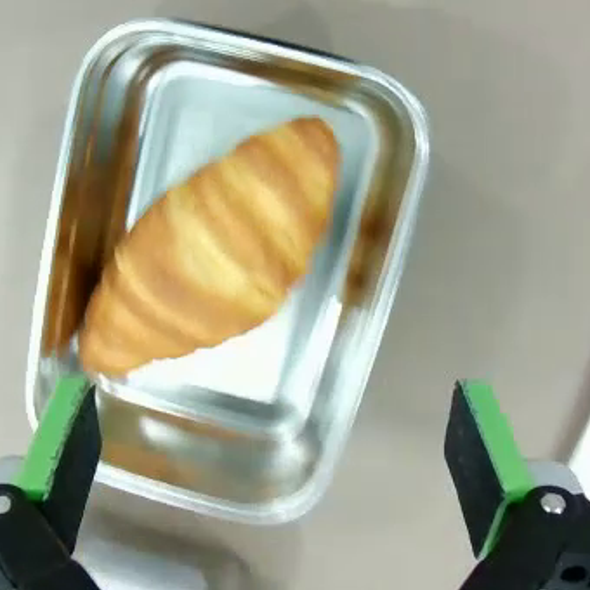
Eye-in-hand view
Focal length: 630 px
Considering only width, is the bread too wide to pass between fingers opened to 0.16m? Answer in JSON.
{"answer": false}
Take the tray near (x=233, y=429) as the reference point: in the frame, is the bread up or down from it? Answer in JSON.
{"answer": "up"}
